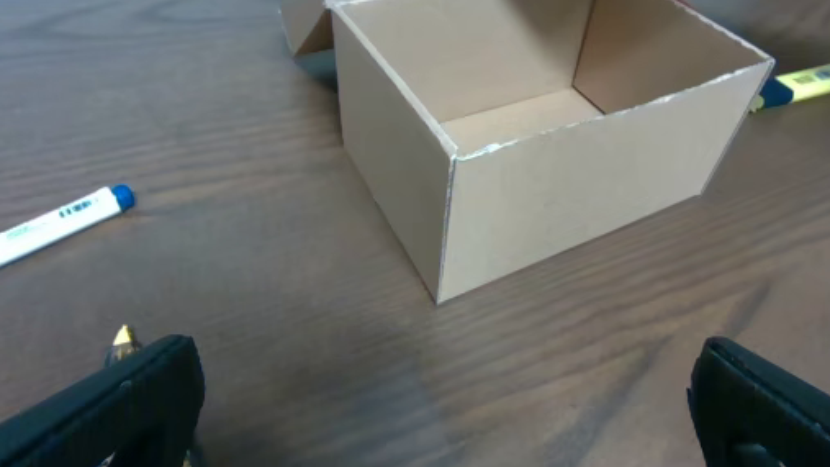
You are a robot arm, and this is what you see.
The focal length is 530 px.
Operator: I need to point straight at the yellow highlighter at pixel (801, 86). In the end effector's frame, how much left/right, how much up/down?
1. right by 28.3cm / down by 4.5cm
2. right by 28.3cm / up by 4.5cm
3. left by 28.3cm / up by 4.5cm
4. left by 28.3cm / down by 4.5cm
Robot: 1
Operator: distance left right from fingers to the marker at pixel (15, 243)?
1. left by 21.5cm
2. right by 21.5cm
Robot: 1
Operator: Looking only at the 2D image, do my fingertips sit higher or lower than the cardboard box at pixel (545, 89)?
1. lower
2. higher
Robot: 1
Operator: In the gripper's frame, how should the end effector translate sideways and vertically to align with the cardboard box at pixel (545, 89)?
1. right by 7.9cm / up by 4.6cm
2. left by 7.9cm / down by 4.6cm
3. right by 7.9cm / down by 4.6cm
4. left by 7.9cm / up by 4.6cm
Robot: 3
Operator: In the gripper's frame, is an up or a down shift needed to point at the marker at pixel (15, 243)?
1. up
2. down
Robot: 2
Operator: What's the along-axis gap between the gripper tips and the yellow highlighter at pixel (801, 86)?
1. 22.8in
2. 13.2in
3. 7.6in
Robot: 2
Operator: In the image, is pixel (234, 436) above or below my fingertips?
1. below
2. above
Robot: 1
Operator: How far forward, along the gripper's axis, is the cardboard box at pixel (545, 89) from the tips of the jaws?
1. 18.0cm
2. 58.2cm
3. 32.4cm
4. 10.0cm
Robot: 3
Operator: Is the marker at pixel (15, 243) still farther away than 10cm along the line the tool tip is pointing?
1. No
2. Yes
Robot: 2
